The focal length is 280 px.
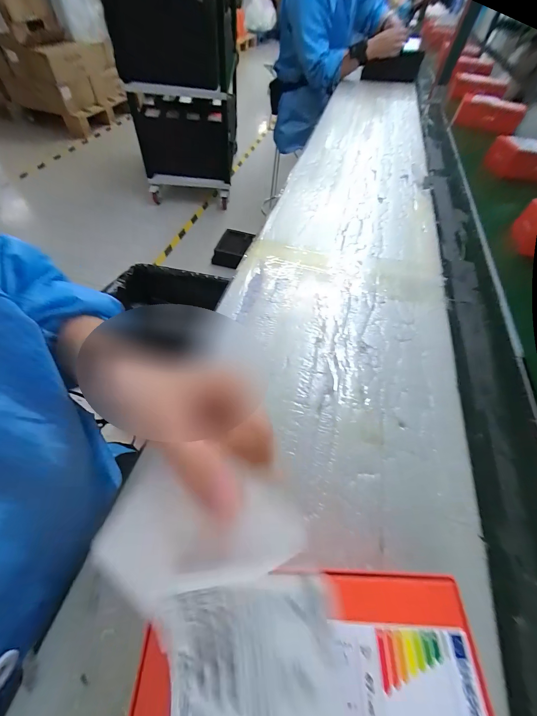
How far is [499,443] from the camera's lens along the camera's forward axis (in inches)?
11.25

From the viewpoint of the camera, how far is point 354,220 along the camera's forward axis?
52.1 cm

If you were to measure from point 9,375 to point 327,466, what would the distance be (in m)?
0.258

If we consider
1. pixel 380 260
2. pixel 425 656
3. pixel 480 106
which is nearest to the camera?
pixel 425 656

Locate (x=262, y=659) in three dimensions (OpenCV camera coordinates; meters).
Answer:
(-0.002, 0.104, 0.097)

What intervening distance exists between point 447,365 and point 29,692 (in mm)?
445

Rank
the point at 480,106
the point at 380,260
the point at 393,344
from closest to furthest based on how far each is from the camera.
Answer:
1. the point at 393,344
2. the point at 380,260
3. the point at 480,106

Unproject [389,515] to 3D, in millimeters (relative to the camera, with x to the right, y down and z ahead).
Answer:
(104, 134, 241)

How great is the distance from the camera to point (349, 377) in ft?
1.058

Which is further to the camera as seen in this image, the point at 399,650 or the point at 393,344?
the point at 393,344

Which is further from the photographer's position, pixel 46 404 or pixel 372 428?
pixel 372 428

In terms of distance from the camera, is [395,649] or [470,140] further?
[470,140]

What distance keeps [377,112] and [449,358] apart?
0.902 metres

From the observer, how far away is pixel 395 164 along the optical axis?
0.648 meters

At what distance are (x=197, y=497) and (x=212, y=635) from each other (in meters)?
0.048

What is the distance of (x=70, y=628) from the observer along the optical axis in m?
0.197

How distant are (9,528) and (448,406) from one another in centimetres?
39.0

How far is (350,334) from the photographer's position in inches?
14.22

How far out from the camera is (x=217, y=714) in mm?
98

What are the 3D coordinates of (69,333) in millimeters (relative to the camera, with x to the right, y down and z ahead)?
(-178, -22, 252)

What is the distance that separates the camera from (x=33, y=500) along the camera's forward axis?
0.204m

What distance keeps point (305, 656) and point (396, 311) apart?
37.1 centimetres

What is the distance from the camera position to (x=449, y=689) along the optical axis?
0.144 meters
